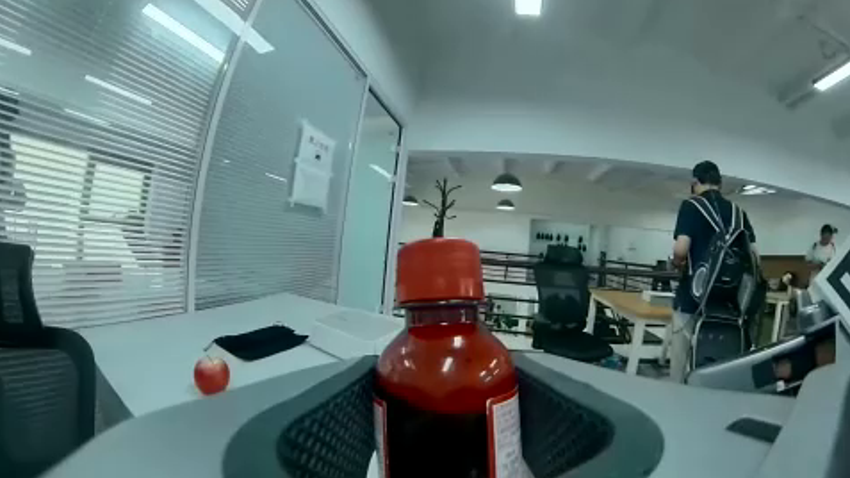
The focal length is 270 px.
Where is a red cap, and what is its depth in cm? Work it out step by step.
Pixel: (433, 268)
Opposite edges: (436, 238), (441, 300)
Size in the image = √((441 - 436)² + (300 - 238)²) = 62 px
Actual size ≈ 2.2 cm
Depth = focal length · actual size / size in the image = 270 · 2.2 / 62 = 9.6 cm
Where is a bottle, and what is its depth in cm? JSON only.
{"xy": [446, 395], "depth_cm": 8.2}
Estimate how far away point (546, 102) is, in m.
2.638
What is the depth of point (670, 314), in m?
1.372
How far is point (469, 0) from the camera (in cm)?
227.4
